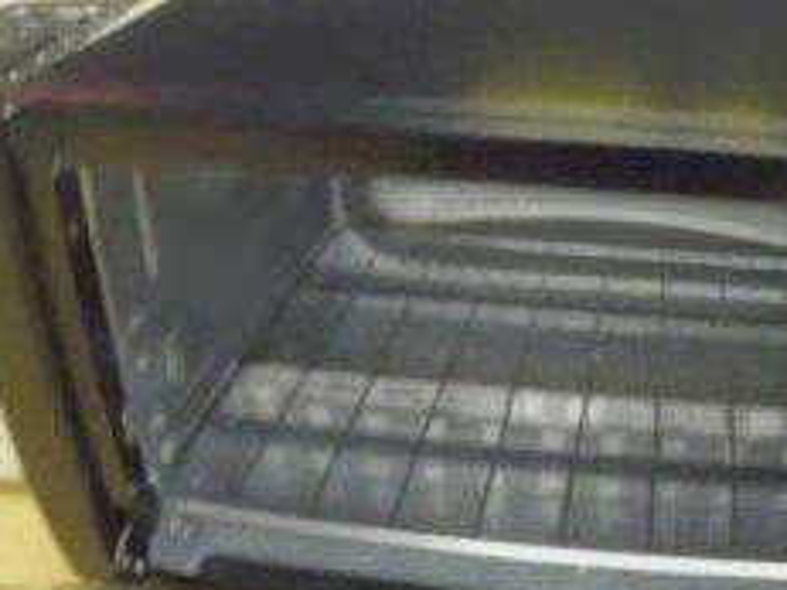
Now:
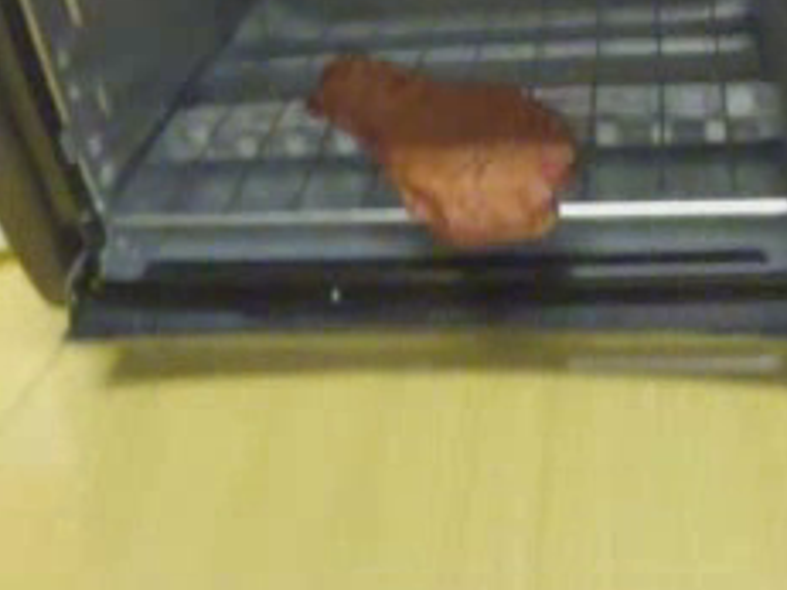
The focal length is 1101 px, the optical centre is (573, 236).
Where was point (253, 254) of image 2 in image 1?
[332, 563]
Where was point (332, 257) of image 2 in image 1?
[426, 583]
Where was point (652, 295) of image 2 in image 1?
out of view
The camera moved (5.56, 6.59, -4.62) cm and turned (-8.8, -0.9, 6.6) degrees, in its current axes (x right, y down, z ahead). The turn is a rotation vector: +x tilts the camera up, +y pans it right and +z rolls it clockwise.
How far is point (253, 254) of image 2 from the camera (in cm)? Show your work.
Match in image 1: (332, 563)
Lens distortion: too large to triangulate
Estimated depth ~ 36.8 cm
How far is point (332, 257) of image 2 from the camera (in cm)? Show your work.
Match in image 1: (426, 583)
Lens distortion: too large to triangulate
Estimated depth ~ 36.4 cm
